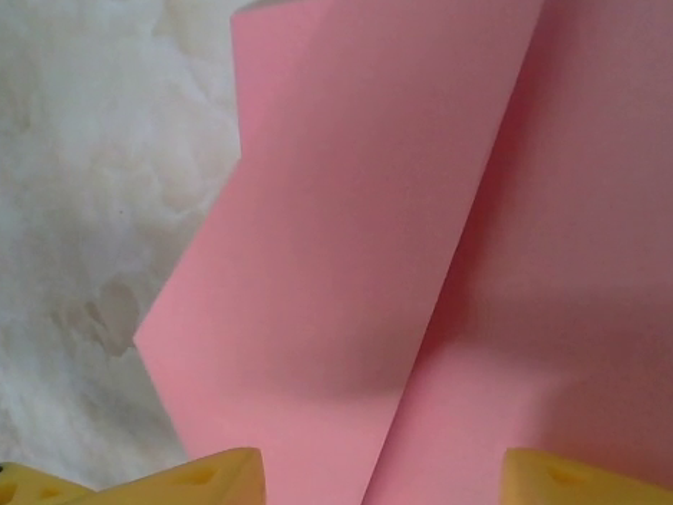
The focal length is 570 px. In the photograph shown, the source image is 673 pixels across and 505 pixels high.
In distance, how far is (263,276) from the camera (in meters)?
0.135

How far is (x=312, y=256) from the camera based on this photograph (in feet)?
0.403

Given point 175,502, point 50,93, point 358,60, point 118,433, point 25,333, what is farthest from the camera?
point 25,333

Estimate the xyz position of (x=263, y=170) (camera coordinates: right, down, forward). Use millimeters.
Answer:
(-16, -18, 127)

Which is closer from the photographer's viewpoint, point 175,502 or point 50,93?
point 175,502

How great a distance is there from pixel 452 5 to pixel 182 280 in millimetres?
104

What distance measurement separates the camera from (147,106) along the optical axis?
0.152 metres

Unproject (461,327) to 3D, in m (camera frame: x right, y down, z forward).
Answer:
(0.023, 0.014, 0.101)

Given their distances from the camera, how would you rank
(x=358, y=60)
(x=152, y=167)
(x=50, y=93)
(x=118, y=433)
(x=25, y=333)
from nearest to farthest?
(x=358, y=60), (x=152, y=167), (x=50, y=93), (x=118, y=433), (x=25, y=333)

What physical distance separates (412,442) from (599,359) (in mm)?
46

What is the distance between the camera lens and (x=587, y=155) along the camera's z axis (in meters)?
0.080

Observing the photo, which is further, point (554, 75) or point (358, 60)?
point (358, 60)

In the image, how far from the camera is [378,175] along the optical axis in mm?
106

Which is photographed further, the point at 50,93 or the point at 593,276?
the point at 50,93

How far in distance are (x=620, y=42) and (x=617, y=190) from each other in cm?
2.0

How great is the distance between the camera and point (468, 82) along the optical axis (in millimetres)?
89

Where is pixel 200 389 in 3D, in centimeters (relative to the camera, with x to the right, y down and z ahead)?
(-3.9, 4.0, 16.7)

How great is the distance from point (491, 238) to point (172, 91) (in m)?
0.091

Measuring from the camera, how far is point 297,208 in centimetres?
12.3

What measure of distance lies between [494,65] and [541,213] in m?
0.024

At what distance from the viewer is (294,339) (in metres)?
0.133

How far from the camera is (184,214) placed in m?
0.152

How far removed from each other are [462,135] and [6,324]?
257 millimetres
